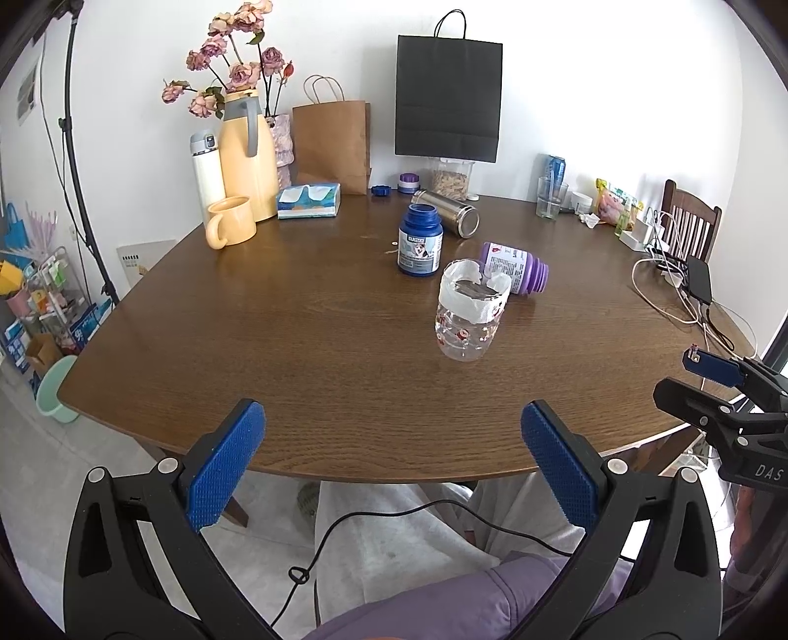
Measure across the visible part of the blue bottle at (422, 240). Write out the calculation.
Physical size ≈ 6.1 cm
Endpoints: (398, 239), (441, 241)
Size in pixels = √((441 - 398)² + (241 - 239)²) = 43 px
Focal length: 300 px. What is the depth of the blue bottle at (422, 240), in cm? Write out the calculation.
Depth = focal length × physical size / size in pixels = 300 × 6.1 / 43 = 42.6 cm
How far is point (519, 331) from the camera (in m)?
0.36
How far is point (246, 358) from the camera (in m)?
0.31
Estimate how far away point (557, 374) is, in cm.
30.0
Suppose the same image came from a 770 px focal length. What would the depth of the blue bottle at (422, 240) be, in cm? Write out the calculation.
Depth = focal length × physical size / size in pixels = 770 × 6.1 / 43 = 109.2 cm
